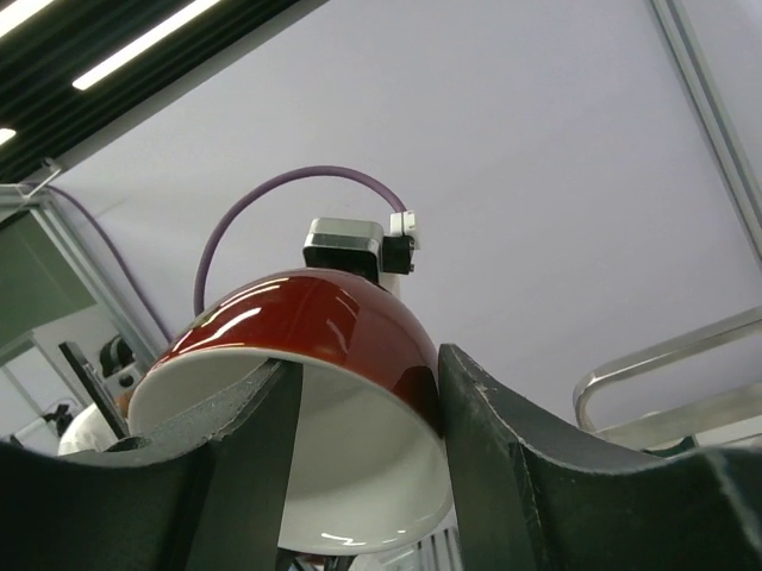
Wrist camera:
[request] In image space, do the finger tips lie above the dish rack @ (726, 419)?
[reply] Yes.
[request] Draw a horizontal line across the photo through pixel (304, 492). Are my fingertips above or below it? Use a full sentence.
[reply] In the photo, the fingertips are above pixel (304, 492).
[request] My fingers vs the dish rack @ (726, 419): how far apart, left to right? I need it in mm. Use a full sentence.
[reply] Seen from the wrist camera, the dish rack @ (726, 419) is offset from the fingertips by 281 millimeters right.
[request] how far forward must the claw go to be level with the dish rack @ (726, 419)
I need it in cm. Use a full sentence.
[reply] Only counting the approach direction, the dish rack @ (726, 419) is forward of the fingertip plane by 7.7 centimeters.
